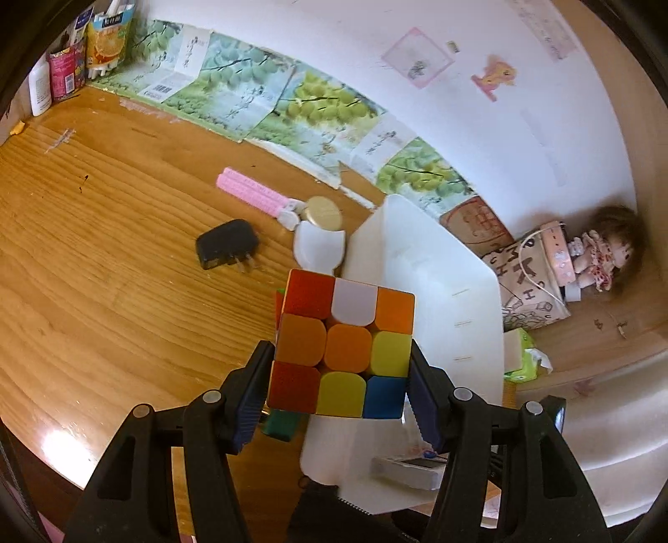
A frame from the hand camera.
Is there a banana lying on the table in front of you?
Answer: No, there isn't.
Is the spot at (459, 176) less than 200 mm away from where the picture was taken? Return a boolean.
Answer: False
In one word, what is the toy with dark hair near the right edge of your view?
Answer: Doll
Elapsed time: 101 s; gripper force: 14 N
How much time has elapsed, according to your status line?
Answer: The elapsed time is 101 s.
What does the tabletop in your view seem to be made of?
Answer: It seems to be made of wood.
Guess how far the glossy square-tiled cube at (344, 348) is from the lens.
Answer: 96 mm.
